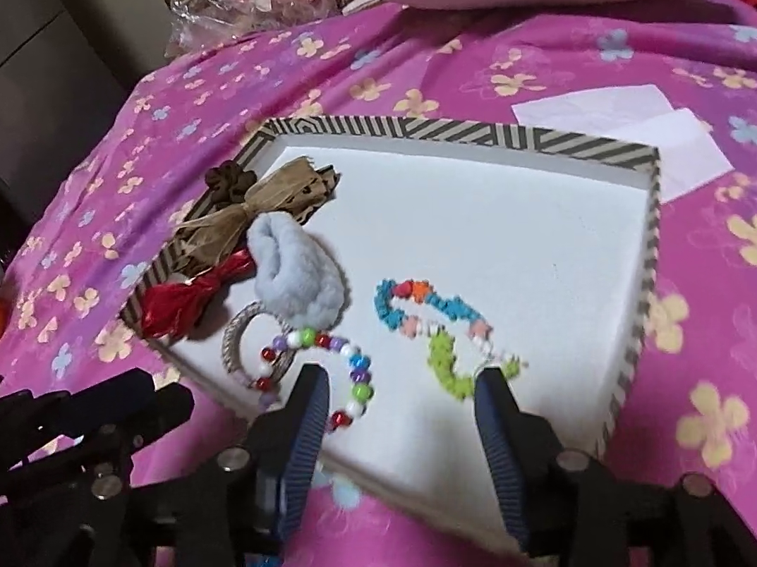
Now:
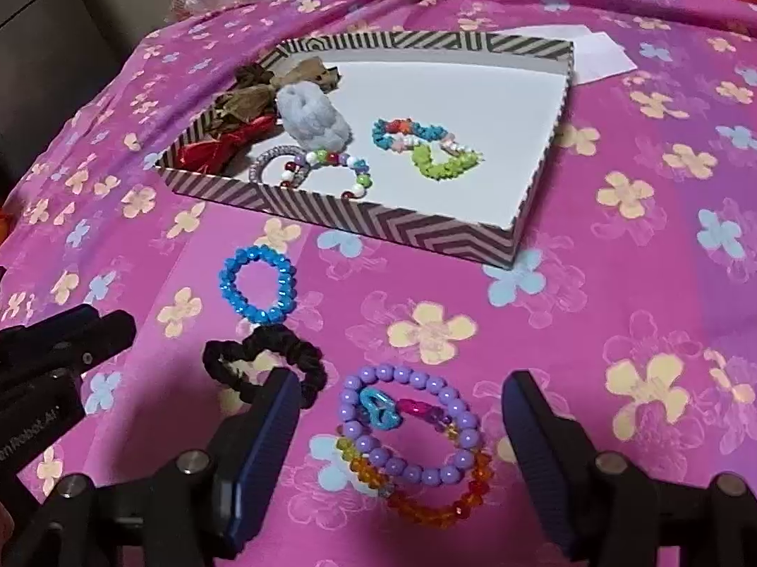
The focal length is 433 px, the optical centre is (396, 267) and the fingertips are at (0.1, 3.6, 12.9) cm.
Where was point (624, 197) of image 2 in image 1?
[710, 430]
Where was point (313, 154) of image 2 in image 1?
[297, 335]
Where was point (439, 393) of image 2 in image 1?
out of view
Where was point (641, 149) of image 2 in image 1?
[740, 332]
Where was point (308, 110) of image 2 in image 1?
[280, 286]
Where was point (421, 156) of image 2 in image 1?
[441, 350]
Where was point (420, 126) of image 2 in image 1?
[440, 298]
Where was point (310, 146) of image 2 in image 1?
[291, 324]
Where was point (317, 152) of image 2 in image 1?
[301, 332]
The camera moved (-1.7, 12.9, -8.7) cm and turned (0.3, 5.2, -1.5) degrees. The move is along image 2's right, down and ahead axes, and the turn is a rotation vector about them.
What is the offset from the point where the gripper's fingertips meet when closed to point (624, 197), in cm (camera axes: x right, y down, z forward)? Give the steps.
In image 1: (710, 430)
Lens distortion: too large to triangulate
Depth ~ 25.5 cm
Right of the camera ~ 15.0 cm
Down from the camera ~ -4.6 cm
From the fingertips = (right, down, depth) - fingertips = (15.0, -4.6, 25.5) - (0.1, 3.6, 12.9) = (14.9, -8.2, 12.6) cm
Is that point where the fingertips would close? no
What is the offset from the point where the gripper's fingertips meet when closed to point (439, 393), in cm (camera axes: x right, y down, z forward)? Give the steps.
In image 1: out of view, so can't triangulate
Depth ~ 20.3 cm
Right of the camera ~ 2.1 cm
Down from the camera ~ 6.1 cm
From the fingertips = (right, down, depth) - fingertips = (2.1, 6.1, 20.3) - (0.1, 3.6, 12.9) = (2.0, 2.5, 7.4) cm
Is that point where the fingertips would close? no
